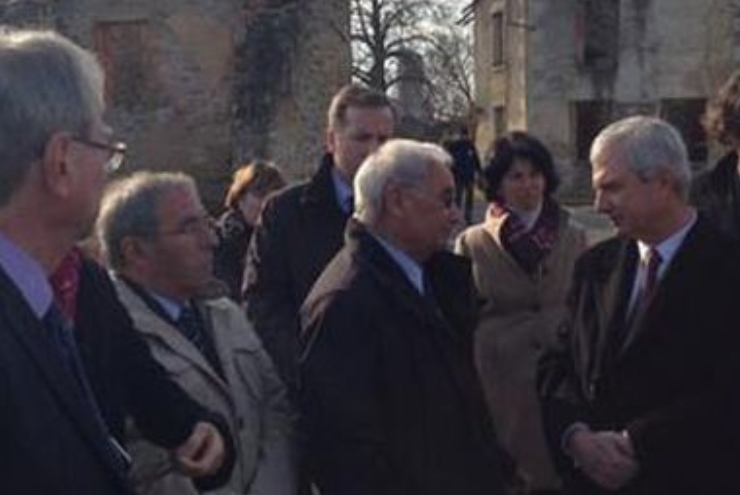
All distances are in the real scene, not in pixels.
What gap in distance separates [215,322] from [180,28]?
20.4 meters

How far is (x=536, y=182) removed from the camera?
5.51m

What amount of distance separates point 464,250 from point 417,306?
1693 mm

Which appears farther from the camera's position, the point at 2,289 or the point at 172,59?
the point at 172,59

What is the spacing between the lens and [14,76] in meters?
2.38

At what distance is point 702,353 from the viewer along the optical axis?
3978mm

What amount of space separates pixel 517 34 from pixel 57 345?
3757 cm

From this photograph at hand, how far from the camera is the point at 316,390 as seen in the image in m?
3.87

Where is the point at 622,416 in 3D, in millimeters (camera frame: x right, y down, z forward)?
(815, 544, 4068)

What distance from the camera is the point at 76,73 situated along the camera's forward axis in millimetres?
2484

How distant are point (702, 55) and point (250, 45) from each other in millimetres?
20306

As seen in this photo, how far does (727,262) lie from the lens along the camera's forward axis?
4.03 metres

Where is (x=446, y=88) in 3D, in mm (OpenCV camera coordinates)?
(2874, -5917, 47558)

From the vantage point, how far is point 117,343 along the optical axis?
3174 mm

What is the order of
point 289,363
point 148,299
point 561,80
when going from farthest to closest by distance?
point 561,80
point 289,363
point 148,299

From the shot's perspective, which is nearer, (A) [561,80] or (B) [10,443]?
(B) [10,443]

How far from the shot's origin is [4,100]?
235 cm

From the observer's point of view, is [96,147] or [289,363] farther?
[289,363]

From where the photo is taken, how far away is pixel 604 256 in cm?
439

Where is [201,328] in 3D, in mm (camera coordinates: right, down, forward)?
(-534, 257, 4028)

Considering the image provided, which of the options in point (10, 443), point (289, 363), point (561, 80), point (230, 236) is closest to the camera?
point (10, 443)

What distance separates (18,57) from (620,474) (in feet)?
7.77

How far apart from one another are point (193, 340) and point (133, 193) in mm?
491
